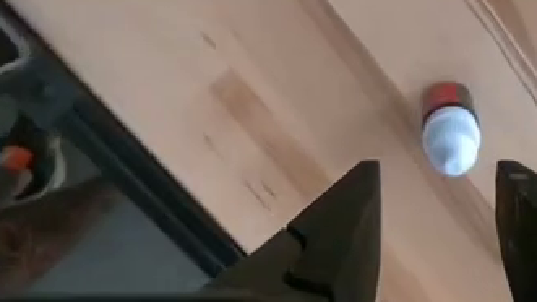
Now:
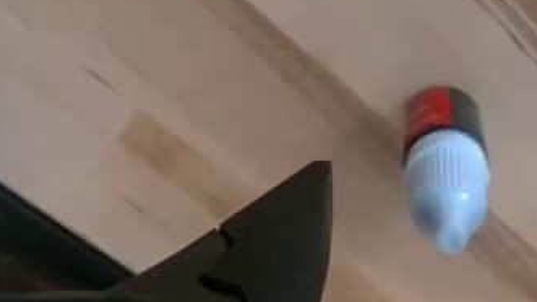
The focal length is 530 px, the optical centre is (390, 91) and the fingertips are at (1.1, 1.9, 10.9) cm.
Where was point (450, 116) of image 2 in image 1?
[456, 99]
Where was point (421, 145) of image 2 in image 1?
[438, 112]
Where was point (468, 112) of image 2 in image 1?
[467, 100]
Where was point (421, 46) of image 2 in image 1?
[440, 50]
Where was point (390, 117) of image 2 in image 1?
[412, 99]
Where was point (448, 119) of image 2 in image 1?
[456, 100]
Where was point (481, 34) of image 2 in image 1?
[482, 49]
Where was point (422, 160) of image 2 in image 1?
[438, 121]
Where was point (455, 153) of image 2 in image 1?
[460, 120]
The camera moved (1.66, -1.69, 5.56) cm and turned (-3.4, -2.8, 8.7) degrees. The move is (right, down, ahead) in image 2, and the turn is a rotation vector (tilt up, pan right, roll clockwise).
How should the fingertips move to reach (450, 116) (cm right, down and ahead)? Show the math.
In image 1: (456, 99)
Lens distortion: small
Corrected for the turn = (456, 99) rotated by (3.4, 2.8, -8.7) degrees = (481, 55)
Parallax in y = 55 - 116 = -61 px
Pixels from centre = 55 - 91 = -36 px
Depth = (focal length * move down - pixels from centre * move ahead) / parallax = (530 * (-1.69) - (-36) * 5.56) / (-61) = (-895.7 - (-200.16)) / (-61) = -695.54 / (-61) = 11.4 cm
Right of the camera = (x - centre x) * depth / focal length = (450 - 390) * 11.4 / 530 = 1.3 cm
Down from the camera = (y - centre y) * depth / focal length = (116 - 91) * 11.4 / 530 = 0.5 cm
From the fingertips = (right, down, depth) - fingertips = (1.3, 0.5, 11.4) - (1.1, 1.9, 10.9) = (0.2, -1.4, 0.5) cm
If I closed now, would that point be between the fingertips? maybe
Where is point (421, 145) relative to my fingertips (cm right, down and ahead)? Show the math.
In image 1: (438, 112)
Lens distortion: small
Corrected for the turn = (438, 112) rotated by (3.4, 2.8, -8.7) degrees = (464, 71)
Parallax in y = 71 - 145 = -74 px
Pixels from centre = 71 - 91 = -20 px
Depth = (focal length * move down - pixels from centre * move ahead) / parallax = (530 * (-1.69) - (-20) * 5.56) / (-74) = (-895.7 - (-111.2)) / (-74) = -784.5 / (-74) = 10.6 cm
Right of the camera = (x - centre x) * depth / focal length = (421 - 390) * 10.6 / 530 = 0.6 cm
Down from the camera = (y - centre y) * depth / focal length = (145 - 91) * 10.6 / 530 = 1.1 cm
From the fingertips = (right, down, depth) - fingertips = (0.6, 1.1, 10.6) - (1.1, 1.9, 10.9) = (-0.5, -0.8, -0.3) cm
If I closed now, would that point be between the fingertips? yes
